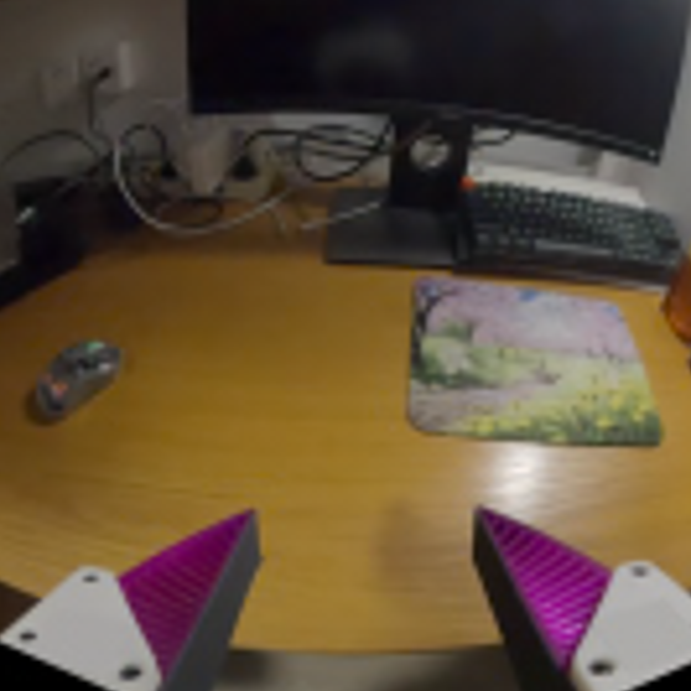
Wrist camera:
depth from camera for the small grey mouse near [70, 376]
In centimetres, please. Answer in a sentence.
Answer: Looking through the camera, the small grey mouse near [70, 376] is about 37.1 cm away.
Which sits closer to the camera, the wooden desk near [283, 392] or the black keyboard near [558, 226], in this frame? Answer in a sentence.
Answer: Looking at the wooden desk near [283, 392] and the black keyboard near [558, 226], the camera sits closer to the wooden desk.
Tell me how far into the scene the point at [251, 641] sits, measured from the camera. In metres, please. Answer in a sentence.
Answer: From where the picture was taken, the point at [251, 641] is about 0.253 m away.
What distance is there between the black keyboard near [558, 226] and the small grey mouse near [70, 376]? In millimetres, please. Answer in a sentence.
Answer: Going straight from the black keyboard near [558, 226] to the small grey mouse near [70, 376] covers 579 mm.
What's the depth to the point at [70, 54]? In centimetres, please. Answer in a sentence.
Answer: Relative to the camera, the point at [70, 54] sits at a depth of 53.9 cm.
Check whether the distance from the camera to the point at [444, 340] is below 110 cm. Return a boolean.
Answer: True
